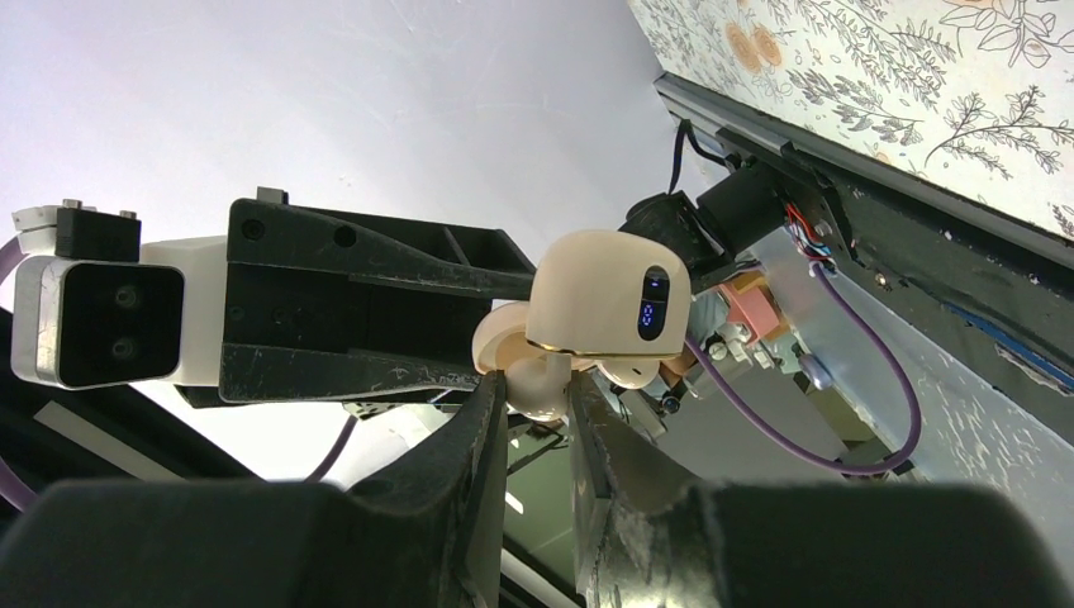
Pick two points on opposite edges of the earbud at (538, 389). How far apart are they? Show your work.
True size ≈ 1.6 cm
Edges: (538, 356), (538, 421)
Size in the image = 421 - 356 = 65 px
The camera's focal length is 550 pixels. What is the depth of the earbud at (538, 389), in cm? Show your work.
Depth = focal length · true size / size in the image = 550 · 1.6 / 65 = 13.5 cm
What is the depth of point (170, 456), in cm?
197.0
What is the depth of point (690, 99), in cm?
60.2
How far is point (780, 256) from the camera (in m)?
0.67
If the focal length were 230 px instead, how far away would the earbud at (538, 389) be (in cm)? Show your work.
Depth = focal length · true size / size in the image = 230 · 1.6 / 65 = 5.7 cm
